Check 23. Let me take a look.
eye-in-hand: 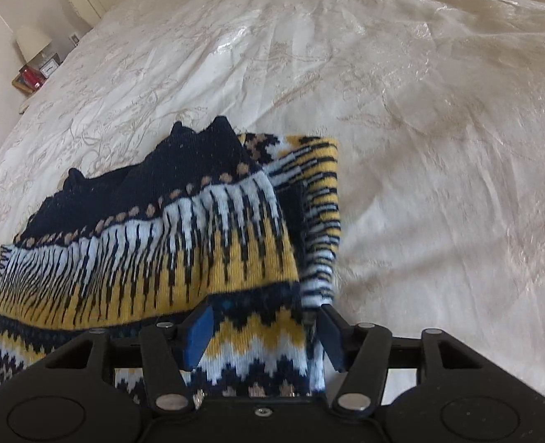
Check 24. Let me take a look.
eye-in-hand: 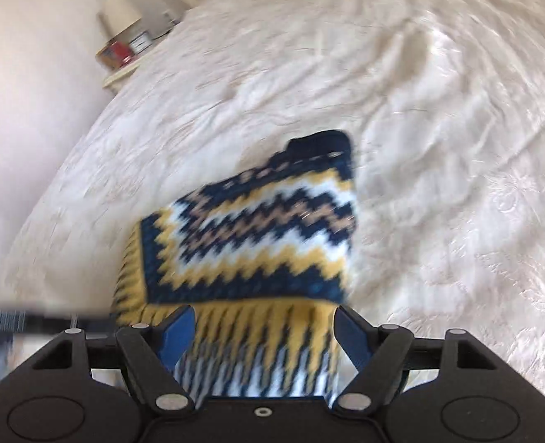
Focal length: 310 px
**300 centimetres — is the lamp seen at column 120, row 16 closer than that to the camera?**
Yes.

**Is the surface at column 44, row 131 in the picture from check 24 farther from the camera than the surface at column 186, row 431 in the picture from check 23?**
Yes.

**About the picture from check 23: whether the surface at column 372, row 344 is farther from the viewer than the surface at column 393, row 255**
No.

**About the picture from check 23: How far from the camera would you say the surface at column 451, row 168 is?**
Around 18 centimetres.

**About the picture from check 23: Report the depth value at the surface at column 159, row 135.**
Around 32 centimetres.

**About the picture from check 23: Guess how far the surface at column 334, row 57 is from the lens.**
Around 30 centimetres.

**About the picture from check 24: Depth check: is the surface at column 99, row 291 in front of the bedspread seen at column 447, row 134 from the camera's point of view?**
No.

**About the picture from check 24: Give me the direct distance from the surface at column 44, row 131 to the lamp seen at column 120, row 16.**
Around 71 centimetres.

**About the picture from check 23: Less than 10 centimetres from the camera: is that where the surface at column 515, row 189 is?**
No.

